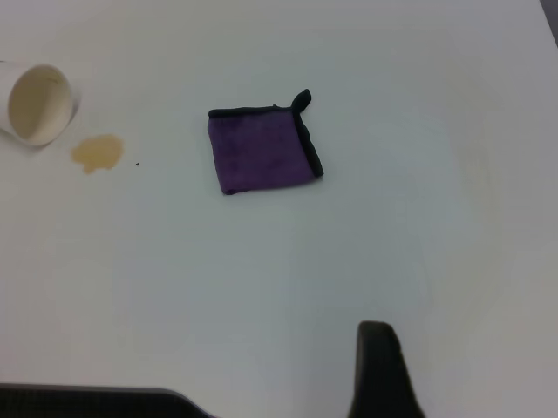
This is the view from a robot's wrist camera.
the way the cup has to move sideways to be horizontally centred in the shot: right.
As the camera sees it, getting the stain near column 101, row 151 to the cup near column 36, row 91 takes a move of 0.068 metres left, 0.065 metres up and 0.009 metres back.
